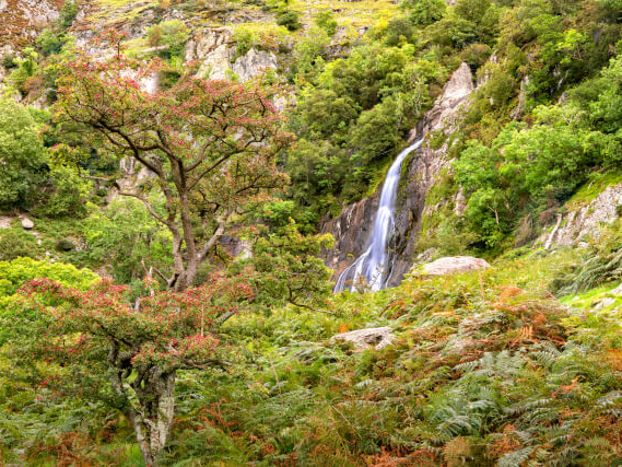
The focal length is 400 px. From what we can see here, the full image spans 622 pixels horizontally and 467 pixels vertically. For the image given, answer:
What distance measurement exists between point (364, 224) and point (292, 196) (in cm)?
1042

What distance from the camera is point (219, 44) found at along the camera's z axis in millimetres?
60198

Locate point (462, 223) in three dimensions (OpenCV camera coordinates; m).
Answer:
(7.47, -0.48, 19.57)

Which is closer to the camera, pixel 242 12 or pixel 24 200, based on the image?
pixel 24 200

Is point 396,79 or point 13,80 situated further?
point 13,80

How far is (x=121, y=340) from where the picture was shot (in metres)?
4.93

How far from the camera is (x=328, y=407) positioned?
4.67 m

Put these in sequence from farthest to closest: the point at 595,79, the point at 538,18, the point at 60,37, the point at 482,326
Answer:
the point at 60,37 → the point at 538,18 → the point at 595,79 → the point at 482,326

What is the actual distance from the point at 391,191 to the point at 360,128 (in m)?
7.23

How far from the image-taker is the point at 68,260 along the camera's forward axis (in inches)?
1633

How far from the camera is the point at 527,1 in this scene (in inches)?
951

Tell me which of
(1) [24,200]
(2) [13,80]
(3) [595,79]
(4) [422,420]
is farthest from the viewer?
(2) [13,80]

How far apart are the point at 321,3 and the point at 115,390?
287ft

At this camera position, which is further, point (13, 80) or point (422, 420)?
point (13, 80)

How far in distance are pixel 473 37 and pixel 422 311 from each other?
37776 millimetres

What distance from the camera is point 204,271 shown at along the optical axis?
29.2 meters

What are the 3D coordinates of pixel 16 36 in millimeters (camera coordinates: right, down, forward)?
(-54273, -36338, 75062)

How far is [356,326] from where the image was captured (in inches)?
359

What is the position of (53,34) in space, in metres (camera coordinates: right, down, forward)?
(-49.62, -38.29, 78.10)

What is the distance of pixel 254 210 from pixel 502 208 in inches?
551

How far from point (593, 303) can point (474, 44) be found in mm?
35576

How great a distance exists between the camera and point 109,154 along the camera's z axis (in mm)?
7688

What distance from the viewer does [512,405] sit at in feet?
12.7
